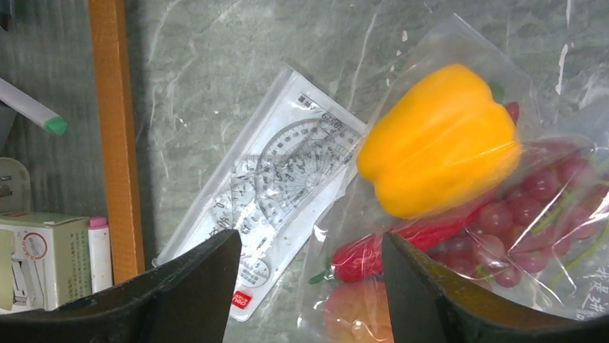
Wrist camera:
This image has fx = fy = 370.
camera-to-orange-yellow bell pepper seen at (439, 153) distance: 18.1 centimetres
TCP lateral offset to the orange-yellow bell pepper seen at (439, 153): right by 6.2 centimetres
